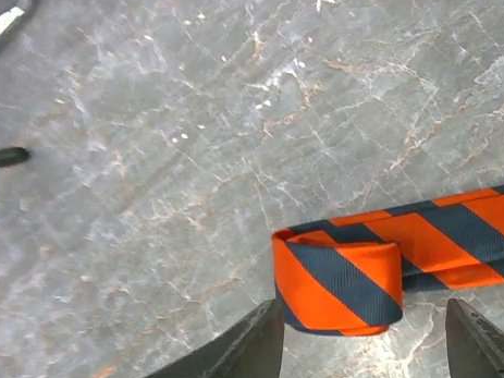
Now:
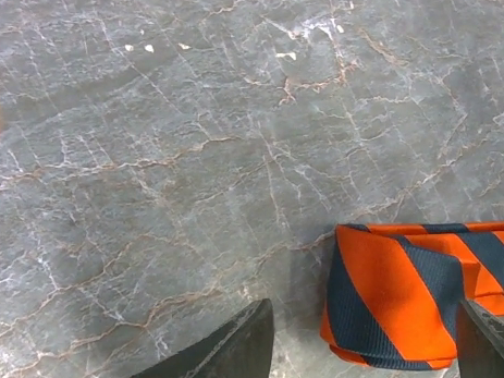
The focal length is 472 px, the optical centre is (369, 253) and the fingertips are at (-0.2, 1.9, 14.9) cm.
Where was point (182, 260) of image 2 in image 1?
[214, 261]
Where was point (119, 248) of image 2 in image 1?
[183, 258]
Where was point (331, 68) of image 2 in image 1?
[297, 99]
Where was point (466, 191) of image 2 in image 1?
[441, 165]
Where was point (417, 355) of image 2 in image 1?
[325, 326]
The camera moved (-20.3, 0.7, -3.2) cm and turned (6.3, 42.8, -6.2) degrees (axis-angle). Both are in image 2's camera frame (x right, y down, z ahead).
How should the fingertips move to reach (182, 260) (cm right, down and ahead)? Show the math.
Match in image 1: (214, 261)
Lens distortion: small
With the camera's turn undone = (214, 261) rotated by (-6.3, -42.8, 6.2) degrees = (-492, 284)
Shift in x = -492 - 182 = -674 px
Pixels from centre = -492 - 369 = -861 px
Depth = (focal length * move right - pixels from centre * move ahead) / shift = (472 * (-20.3) - (-861) * (-3.2)) / (-674) = (-9581.6 - 2755.2) / (-674) = -12336.8 / (-674) = 18.3 cm
Right of the camera = (x - centre x) * depth / focal length = (182 - 369) * 18.3 / 472 = -7.3 cm
Down from the camera = (y - centre y) * depth / focal length = (260 - 253) * 18.3 / 472 = 0.3 cm
Offset = (right, down, depth) - fingertips = (-7.3, 0.3, 18.3) - (-0.2, 1.9, 14.9) = (-7.1, -1.6, 3.4) cm
Would closing now pinch that exact spot? no
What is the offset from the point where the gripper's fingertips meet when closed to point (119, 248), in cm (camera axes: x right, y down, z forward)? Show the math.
Match in image 1: (183, 258)
Lens distortion: small
With the camera's turn undone = (183, 258) rotated by (-6.3, -42.8, 6.2) degrees = (-621, 271)
Shift in x = -621 - 119 = -740 px
Pixels from centre = -621 - 369 = -990 px
Depth = (focal length * move right - pixels from centre * move ahead) / shift = (472 * (-20.3) - (-990) * (-3.2)) / (-740) = (-9581.6 - 3168) / (-740) = -12749.6 / (-740) = 17.2 cm
Right of the camera = (x - centre x) * depth / focal length = (119 - 369) * 17.2 / 472 = -9.1 cm
Down from the camera = (y - centre y) * depth / focal length = (248 - 253) * 17.2 / 472 = -0.2 cm
Offset = (right, down, depth) - fingertips = (-9.1, -0.2, 17.2) - (-0.2, 1.9, 14.9) = (-8.9, -2.1, 2.3) cm
Would closing now pinch that exact spot? no
